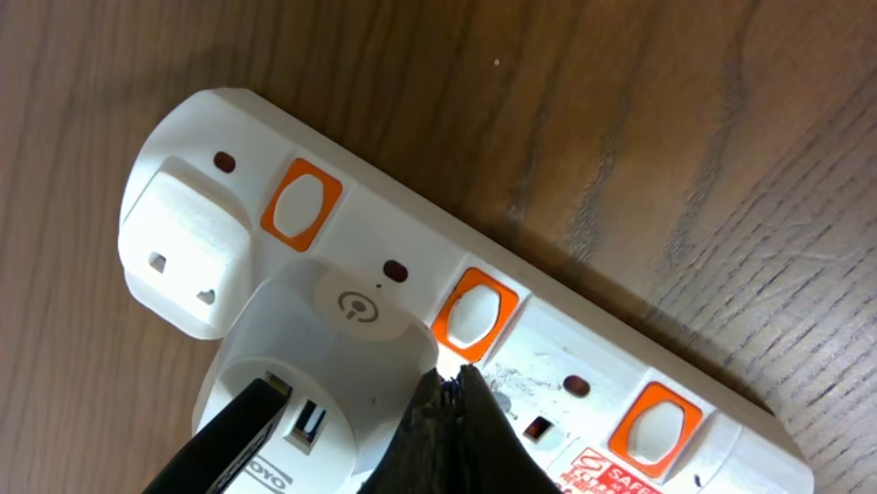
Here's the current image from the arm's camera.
gripper opening for the orange switch at 303,203: 0.016 metres
the white power strip at 251,199–the orange switch at 303,203 distance: 0.015 metres
depth reading for the white power strip at 251,199: 0.123 metres
estimated depth of the orange switch at 303,203: 0.120 metres
